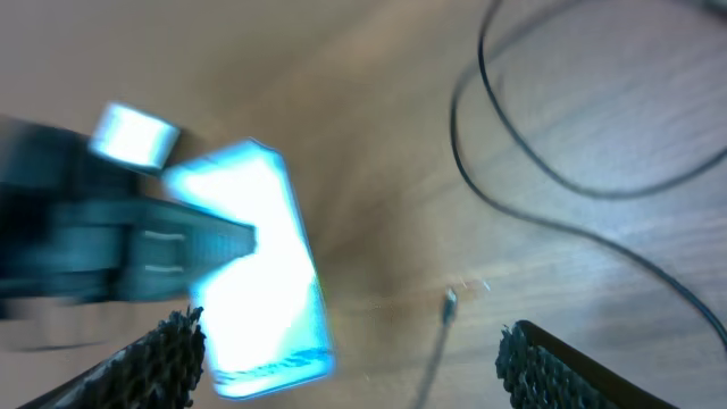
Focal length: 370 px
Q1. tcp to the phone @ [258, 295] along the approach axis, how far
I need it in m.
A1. Around 0.117 metres forward.

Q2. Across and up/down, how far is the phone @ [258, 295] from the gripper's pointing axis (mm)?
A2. It's 66 millimetres to the left and 80 millimetres down.

